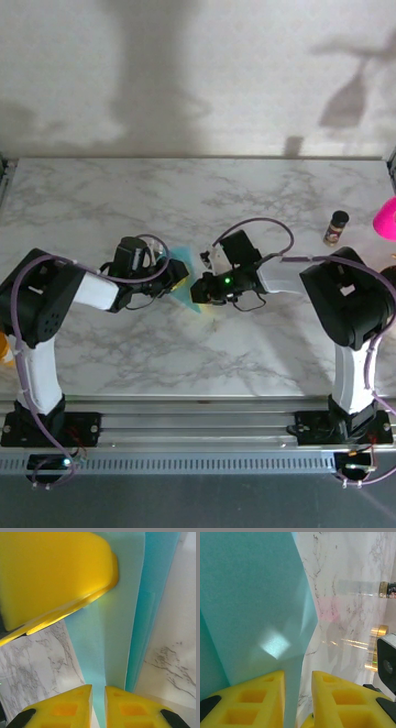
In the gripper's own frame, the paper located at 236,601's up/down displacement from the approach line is 1.9 in up.
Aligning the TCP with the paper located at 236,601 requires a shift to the left.
